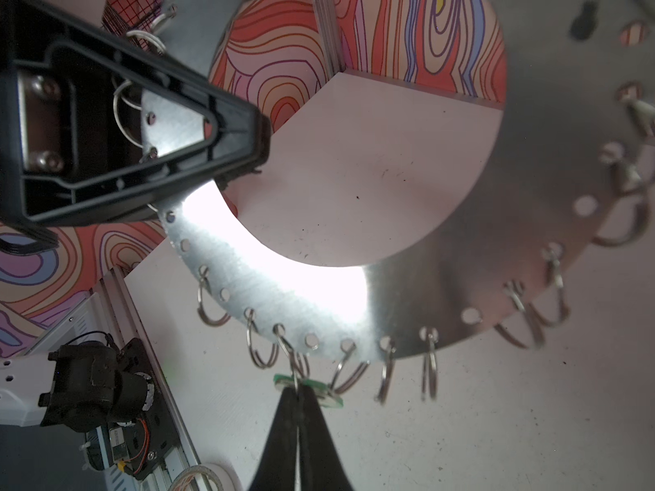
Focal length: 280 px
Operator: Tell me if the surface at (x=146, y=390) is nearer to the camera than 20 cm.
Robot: no
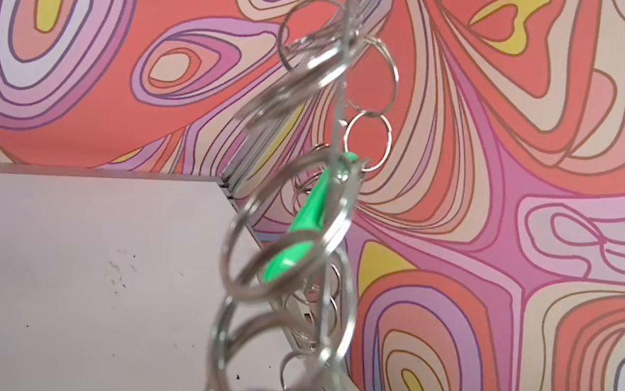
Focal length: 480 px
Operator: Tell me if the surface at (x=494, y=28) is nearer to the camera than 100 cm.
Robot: yes
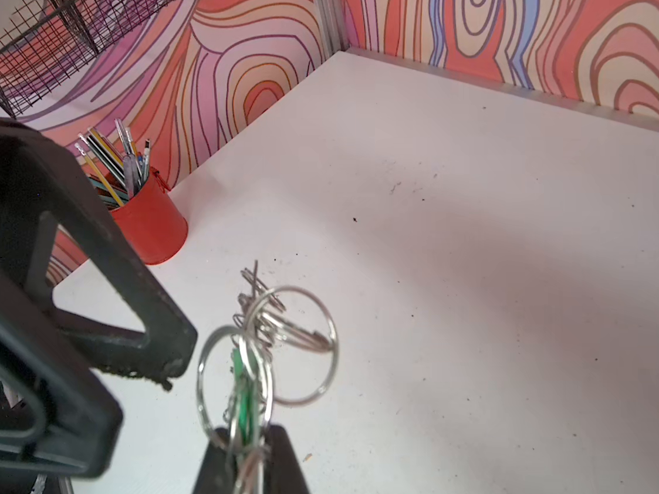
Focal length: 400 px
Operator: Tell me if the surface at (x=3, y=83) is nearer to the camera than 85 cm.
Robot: yes
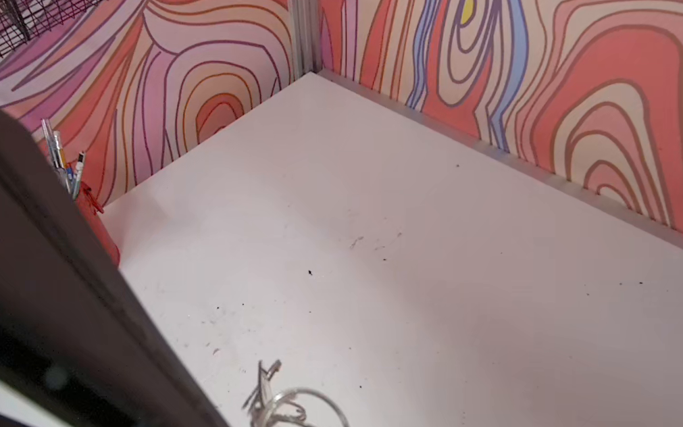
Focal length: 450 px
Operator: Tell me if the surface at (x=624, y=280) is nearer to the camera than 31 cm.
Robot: no
